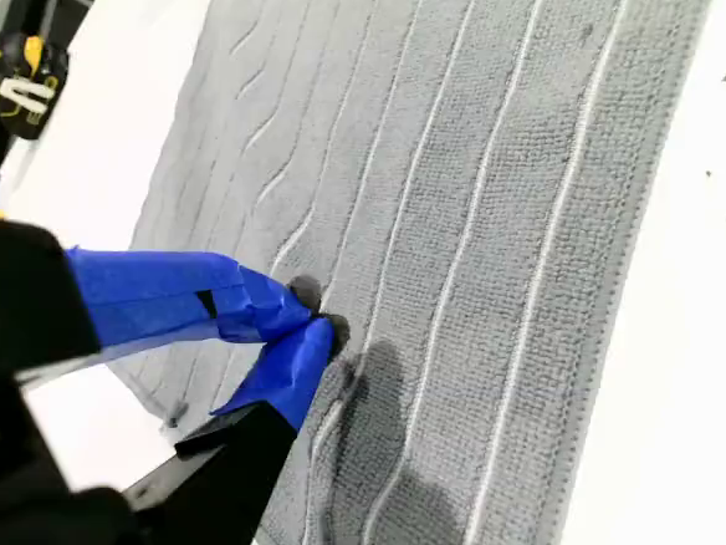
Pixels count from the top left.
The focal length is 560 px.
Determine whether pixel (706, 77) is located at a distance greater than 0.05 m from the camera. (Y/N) Y.
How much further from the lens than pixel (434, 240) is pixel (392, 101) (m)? 0.022
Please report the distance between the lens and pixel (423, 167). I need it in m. 0.132
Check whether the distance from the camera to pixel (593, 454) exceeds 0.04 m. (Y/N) Y.
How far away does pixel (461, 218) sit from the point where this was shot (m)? 0.120
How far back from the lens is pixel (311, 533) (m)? 0.133
